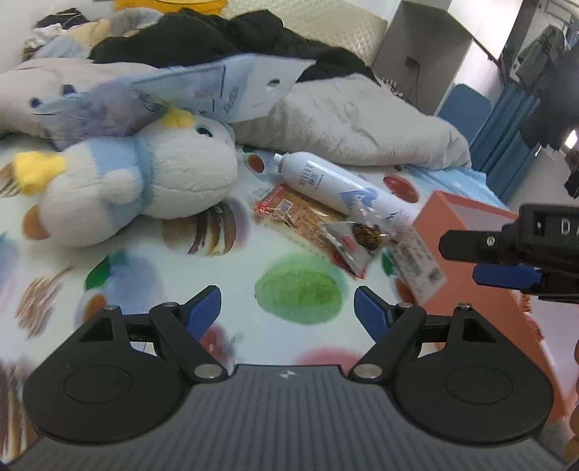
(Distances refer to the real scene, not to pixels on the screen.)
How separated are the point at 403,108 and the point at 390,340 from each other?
81.3 cm

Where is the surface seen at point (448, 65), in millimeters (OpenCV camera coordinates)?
(1182, -1197, 1483)

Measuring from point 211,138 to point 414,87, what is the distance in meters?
2.173

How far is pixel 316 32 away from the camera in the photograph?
4.754ft

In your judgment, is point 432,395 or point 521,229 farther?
point 521,229

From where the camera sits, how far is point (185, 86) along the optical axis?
22.1 centimetres

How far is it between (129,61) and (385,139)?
0.572 metres

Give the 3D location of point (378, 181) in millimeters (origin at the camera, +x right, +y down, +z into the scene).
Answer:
(178, -91, 515)

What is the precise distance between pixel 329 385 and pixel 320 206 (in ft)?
1.087

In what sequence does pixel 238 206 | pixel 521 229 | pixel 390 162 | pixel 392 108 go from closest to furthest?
1. pixel 521 229
2. pixel 238 206
3. pixel 390 162
4. pixel 392 108

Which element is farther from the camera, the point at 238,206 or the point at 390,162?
the point at 390,162

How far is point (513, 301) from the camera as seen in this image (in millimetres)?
182

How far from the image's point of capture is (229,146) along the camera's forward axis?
0.936ft

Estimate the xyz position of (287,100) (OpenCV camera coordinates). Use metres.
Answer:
(-0.002, -0.211, 0.416)

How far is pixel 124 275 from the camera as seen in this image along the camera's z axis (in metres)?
0.217

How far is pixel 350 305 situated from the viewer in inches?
10.99

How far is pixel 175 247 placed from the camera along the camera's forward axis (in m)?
0.261

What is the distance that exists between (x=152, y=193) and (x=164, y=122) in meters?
0.076

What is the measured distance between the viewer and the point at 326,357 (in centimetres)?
22.7

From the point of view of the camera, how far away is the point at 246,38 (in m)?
0.535

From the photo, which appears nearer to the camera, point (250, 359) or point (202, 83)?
point (250, 359)

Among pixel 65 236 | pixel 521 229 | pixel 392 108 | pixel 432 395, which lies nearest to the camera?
pixel 432 395

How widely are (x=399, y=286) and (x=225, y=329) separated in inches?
8.86
